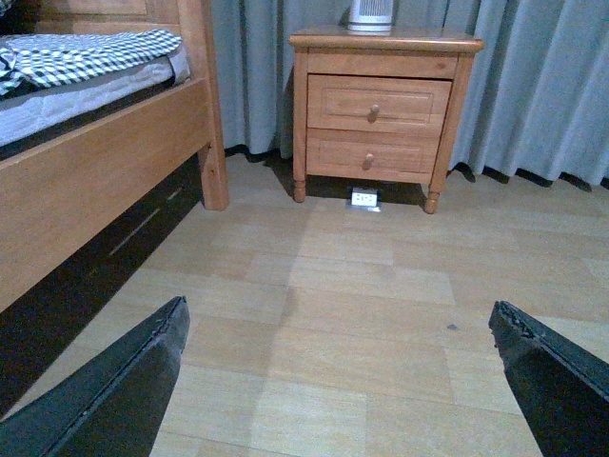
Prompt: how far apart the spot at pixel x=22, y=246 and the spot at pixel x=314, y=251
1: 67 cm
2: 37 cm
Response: 1: 67 cm

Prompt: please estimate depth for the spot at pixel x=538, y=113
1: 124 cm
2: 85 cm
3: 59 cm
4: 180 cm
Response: 1: 124 cm

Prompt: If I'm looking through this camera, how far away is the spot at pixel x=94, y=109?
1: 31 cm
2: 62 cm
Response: 2: 62 cm

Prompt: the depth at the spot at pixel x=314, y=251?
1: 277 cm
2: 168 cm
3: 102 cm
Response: 3: 102 cm

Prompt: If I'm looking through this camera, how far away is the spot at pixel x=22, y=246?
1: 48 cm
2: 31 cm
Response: 1: 48 cm

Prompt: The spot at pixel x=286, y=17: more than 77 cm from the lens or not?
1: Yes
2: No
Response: 1: Yes

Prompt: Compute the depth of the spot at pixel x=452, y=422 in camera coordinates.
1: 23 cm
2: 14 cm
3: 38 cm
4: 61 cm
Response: 4: 61 cm

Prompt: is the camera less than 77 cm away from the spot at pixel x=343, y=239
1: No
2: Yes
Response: 1: No

